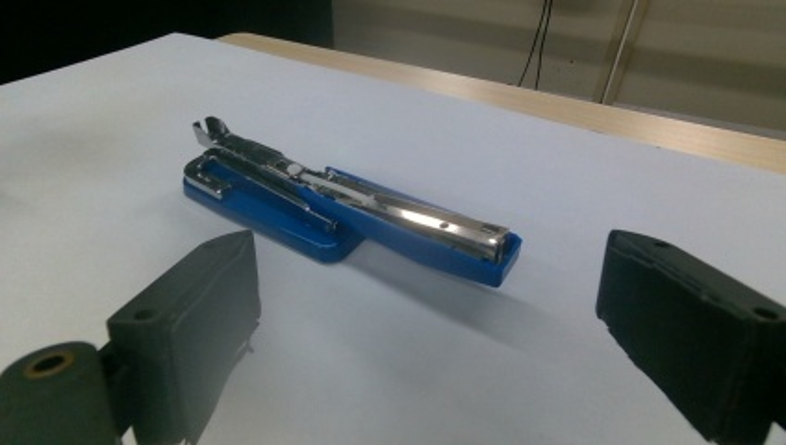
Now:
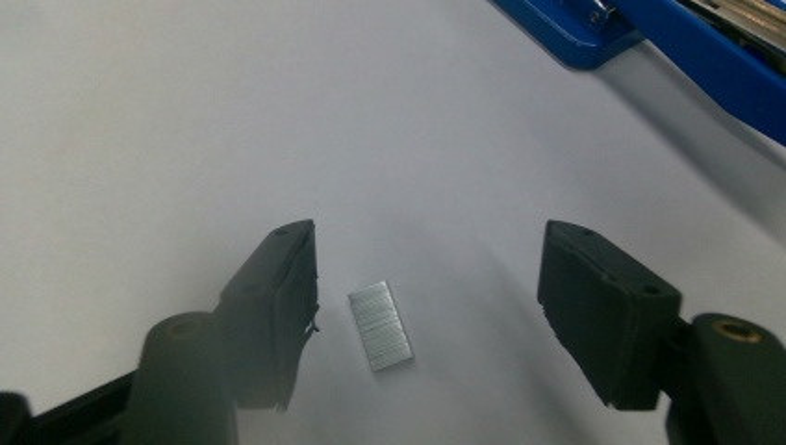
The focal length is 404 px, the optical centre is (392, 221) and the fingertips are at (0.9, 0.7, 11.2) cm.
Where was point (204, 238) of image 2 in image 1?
out of view
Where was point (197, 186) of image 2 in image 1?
out of view
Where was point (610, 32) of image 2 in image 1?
[341, 235]
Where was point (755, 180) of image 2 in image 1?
[465, 302]
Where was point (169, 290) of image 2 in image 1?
out of view
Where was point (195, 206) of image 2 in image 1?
out of view
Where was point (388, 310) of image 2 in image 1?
out of view
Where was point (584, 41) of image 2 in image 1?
[326, 244]
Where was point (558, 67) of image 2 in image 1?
[316, 264]
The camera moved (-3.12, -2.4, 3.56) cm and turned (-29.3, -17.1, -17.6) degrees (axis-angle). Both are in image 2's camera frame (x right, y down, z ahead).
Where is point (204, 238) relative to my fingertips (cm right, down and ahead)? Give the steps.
Same point in image 1: out of view, so can't triangulate
Depth: about 14.2 cm
Right of the camera = (x - centre x) * depth / focal length = (204 - 392) * 14.2 / 404 = -6.6 cm
Down from the camera = (y - centre y) * depth / focal length = (238 - 221) * 14.2 / 404 = 0.6 cm
Offset = (right, down, depth) - fingertips = (-6.6, 0.6, 14.2) - (0.9, 0.7, 11.2) = (-7.5, -0.1, 3.0) cm
Between the fingers? no
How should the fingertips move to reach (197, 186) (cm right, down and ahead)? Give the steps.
Same point in image 1: out of view, so can't triangulate
Depth: about 15.0 cm
Right of the camera = (x - centre x) * depth / focal length = (197 - 392) * 15.0 / 404 = -7.2 cm
Down from the camera = (y - centre y) * depth / focal length = (186 - 221) * 15.0 / 404 = -1.3 cm
Offset = (right, down, depth) - fingertips = (-7.2, -1.3, 15.0) - (0.9, 0.7, 11.2) = (-8.1, -2.0, 3.8) cm
Between the fingers? no
